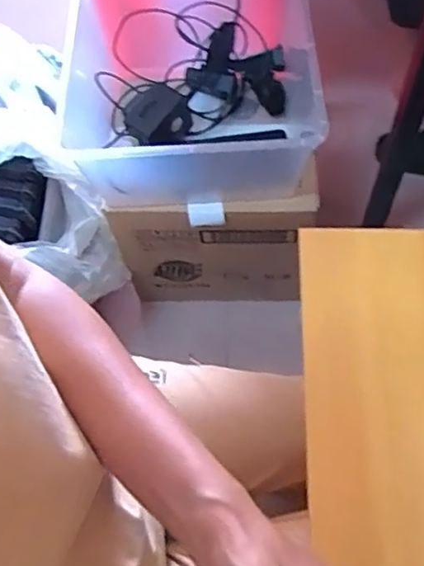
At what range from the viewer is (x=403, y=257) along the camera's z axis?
48.4 centimetres

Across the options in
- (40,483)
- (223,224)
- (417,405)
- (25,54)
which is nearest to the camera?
(40,483)

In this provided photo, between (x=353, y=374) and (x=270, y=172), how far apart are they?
39.3cm

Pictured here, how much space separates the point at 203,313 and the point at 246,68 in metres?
0.442

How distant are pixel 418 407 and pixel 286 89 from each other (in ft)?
1.852

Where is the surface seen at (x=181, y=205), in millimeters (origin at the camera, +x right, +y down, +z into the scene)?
(-39, -103, 775)

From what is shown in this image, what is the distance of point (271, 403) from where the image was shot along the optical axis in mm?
527

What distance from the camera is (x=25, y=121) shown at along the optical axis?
82.6 centimetres

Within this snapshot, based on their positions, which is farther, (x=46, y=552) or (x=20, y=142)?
(x=20, y=142)

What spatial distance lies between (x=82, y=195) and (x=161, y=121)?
0.547ft

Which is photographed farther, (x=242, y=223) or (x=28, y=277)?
(x=242, y=223)

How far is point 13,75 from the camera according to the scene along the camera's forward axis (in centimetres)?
92.6

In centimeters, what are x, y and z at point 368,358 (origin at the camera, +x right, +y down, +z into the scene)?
(11.8, 5.5, 45.9)

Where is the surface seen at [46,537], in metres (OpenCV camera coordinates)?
(-0.079, 0.121, 0.310)

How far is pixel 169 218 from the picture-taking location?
2.607 feet

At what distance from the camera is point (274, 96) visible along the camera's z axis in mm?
869

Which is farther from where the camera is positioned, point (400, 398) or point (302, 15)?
point (302, 15)

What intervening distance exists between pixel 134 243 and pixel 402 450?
0.521 meters

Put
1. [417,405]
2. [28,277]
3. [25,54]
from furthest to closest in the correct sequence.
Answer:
1. [25,54]
2. [417,405]
3. [28,277]

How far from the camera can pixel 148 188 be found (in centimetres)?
73.2

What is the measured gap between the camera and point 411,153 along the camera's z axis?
1114 millimetres

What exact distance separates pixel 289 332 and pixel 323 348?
58.6 centimetres

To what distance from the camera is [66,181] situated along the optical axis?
85.9 cm
